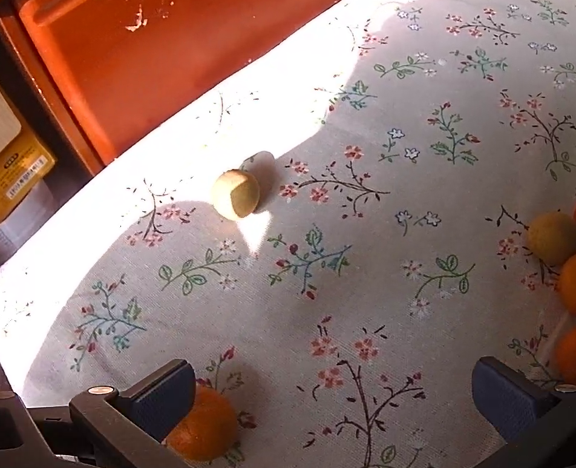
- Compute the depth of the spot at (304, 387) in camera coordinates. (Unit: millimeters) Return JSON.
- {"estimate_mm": 189}
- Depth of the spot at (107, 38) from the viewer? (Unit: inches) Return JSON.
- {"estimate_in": 9.9}
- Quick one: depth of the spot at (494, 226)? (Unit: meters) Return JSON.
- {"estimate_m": 0.219}
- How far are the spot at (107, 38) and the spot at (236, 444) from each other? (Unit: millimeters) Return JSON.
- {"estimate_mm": 243}
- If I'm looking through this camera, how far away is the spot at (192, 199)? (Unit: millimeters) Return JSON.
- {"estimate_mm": 263}
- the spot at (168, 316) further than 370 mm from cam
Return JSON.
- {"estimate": false}
